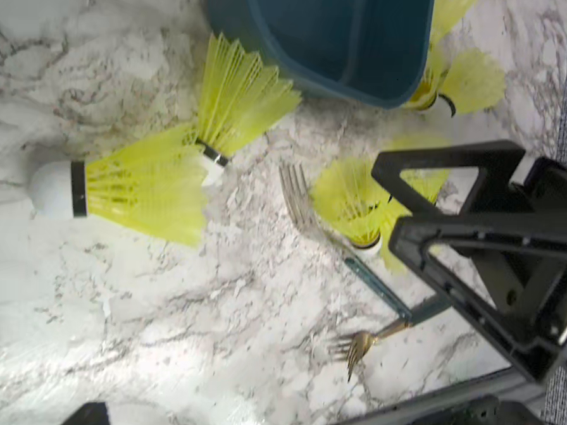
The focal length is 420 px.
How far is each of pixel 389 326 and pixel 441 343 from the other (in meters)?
0.11

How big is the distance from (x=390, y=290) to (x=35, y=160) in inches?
11.90

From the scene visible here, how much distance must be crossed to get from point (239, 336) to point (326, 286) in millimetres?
87

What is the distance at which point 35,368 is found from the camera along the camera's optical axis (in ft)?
0.74

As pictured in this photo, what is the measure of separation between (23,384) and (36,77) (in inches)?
5.65

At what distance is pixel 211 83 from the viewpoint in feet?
0.79

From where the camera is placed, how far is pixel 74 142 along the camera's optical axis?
222 millimetres

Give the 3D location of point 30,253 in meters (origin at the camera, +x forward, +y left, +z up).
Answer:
(0.216, 0.126, -0.019)

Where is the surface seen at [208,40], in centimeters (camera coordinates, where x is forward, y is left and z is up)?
(25.9, 4.6, 10.0)

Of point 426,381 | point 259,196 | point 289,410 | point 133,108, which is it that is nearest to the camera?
point 133,108

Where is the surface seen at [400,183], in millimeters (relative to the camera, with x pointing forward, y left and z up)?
(229, -64, 15)

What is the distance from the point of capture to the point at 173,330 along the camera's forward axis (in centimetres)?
27.2

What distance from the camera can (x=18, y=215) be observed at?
21.1 cm

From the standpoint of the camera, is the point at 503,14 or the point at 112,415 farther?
the point at 503,14

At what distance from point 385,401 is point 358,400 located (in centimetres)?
4.4

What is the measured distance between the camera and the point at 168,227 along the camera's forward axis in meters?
0.23

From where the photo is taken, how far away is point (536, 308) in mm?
162

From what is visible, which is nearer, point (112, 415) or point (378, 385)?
point (112, 415)

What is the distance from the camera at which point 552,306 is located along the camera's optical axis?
0.16 meters

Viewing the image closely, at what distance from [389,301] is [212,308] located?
0.626ft

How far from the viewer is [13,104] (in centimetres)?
20.3

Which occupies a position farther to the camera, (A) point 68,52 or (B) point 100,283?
(B) point 100,283

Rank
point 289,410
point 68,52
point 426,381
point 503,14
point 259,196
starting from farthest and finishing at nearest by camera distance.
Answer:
point 503,14
point 426,381
point 289,410
point 259,196
point 68,52
